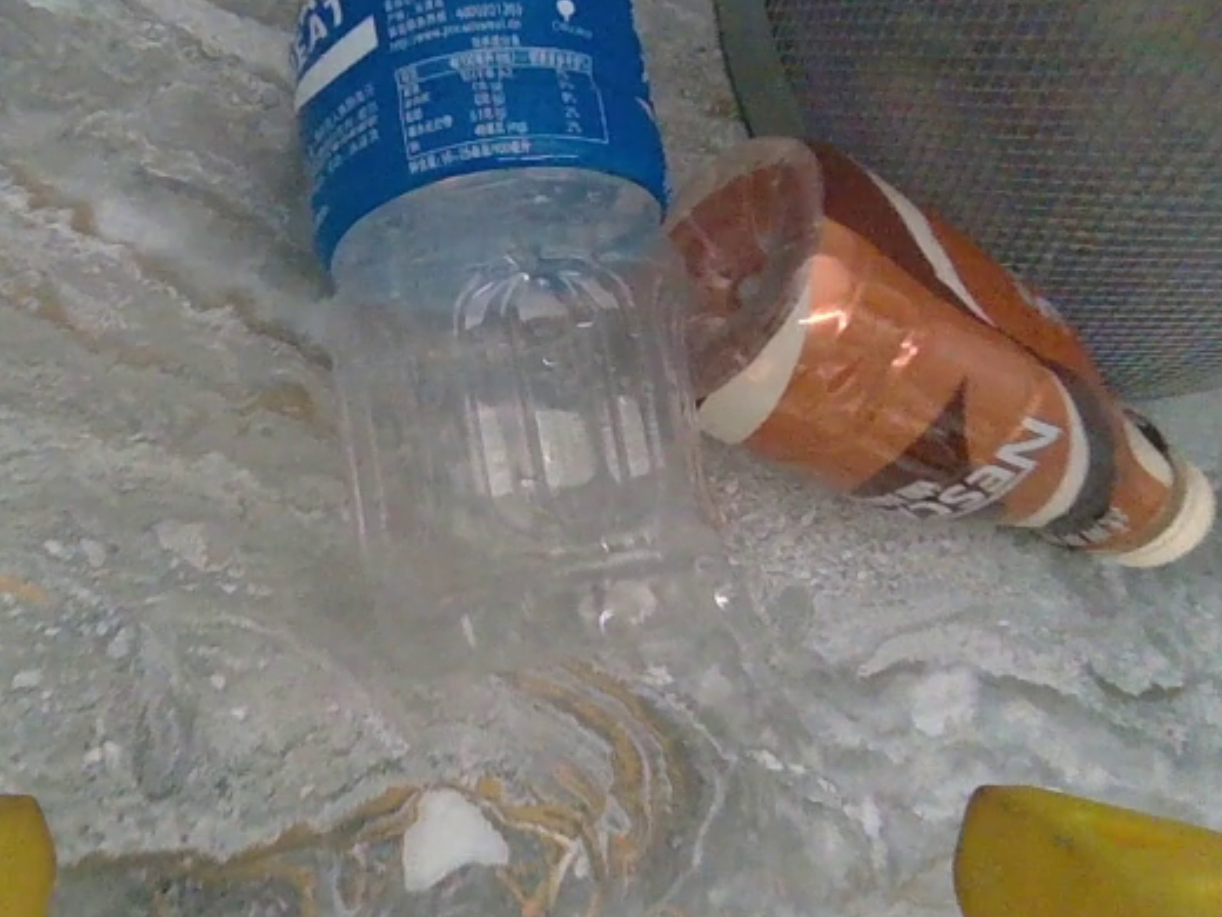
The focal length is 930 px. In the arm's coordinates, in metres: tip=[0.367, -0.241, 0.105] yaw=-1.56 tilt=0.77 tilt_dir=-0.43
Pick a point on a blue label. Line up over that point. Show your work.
Blue label: at (452, 50)
Where the gripper would land: (319, 788)
Error right in the image ≈ 0.001 m
Error up in the image ≈ 0.112 m
Image right, in the arm's axes = (cos(yaw), sin(yaw)) = (cos(-1.56), sin(-1.56)) = (0.011, -1.000)
Image up, in the arm's axes = (-sin(yaw), cos(yaw)) = (1.000, 0.011)
Move = error right × image right + error up × image up = 0.001 × (0.011, -1.000) + 0.112 × (1.000, 0.011) = (0.112, 0.000) m
Goal = tip + move = (0.367, -0.241) + (0.112, 0.000) = (0.479, -0.241) m
Distance to move = √(0.112² + 0.000²) = 0.112 m
Lined up already (within 0.02 m)? 0.112 ≥ 0.02, so no
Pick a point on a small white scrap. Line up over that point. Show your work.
Small white scrap: at (452, 838)
Where the gripper would land: (319, 788)
Error right in the image ≈ 0.026 m
Error up in the image ≈ -0.010 m
Image right, in the arm's axes = (cos(yaw), sin(yaw)) = (cos(-1.56), sin(-1.56)) = (0.011, -1.000)
Image up, in the arm's axes = (-sin(yaw), cos(yaw)) = (1.000, 0.011)
Move = error right × image right + error up × image up = 0.026 × (0.011, -1.000) + (-0.010) × (1.000, 0.011) = (-0.010, -0.026) m
Goal = tip + move = (0.367, -0.241) + (-0.010, -0.026) = (0.357, -0.267) m
Distance to move = √((-0.010)² + (-0.026)²) = 0.028 m
Lined up already (within 0.02 m)? 0.028 ≥ 0.02, so no
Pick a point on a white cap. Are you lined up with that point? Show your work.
White cap: at (1166, 553)
Where the gripper would land: (319, 788)
Error right in the image ≈ 0.212 m
Error up in the image ≈ 0.054 m
Image right, in the arm's axes = (cos(yaw), sin(yaw)) = (cos(-1.56), sin(-1.56)) = (0.011, -1.000)
Image up, in the arm's axes = (-sin(yaw), cos(yaw)) = (1.000, 0.011)
Move = error right × image right + error up × image up = 0.212 × (0.011, -1.000) + 0.054 × (1.000, 0.011) = (0.056, -0.211) m
Goal = tip + move = (0.367, -0.241) + (0.056, -0.211) = (0.423, -0.452) m
Distance to move = √(0.056² + (-0.211)²) = 0.218 m
Lined up (within 0.02 m)? 0.218 ≥ 0.02, so no
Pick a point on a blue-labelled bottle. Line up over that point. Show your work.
Blue-labelled bottle: at (482, 144)
Where the gripper would land: (319, 788)
Error right in the image ≈ 0.007 m
Error up in the image ≈ 0.097 m
Image right, in the arm's axes = (cos(yaw), sin(yaw)) = (cos(-1.56), sin(-1.56)) = (0.011, -1.000)
Image up, in the arm's axes = (-sin(yaw), cos(yaw)) = (1.000, 0.011)
Move = error right × image right + error up × image up = 0.007 × (0.011, -1.000) + 0.097 × (1.000, 0.011) = (0.097, -0.006) m
Goal = tip + move = (0.367, -0.241) + (0.097, -0.006) = (0.464, -0.247) m
Distance to move = √(0.097² + (-0.006)²) = 0.097 m
Lined up already (within 0.02 m)? 0.097 ≥ 0.02, so no
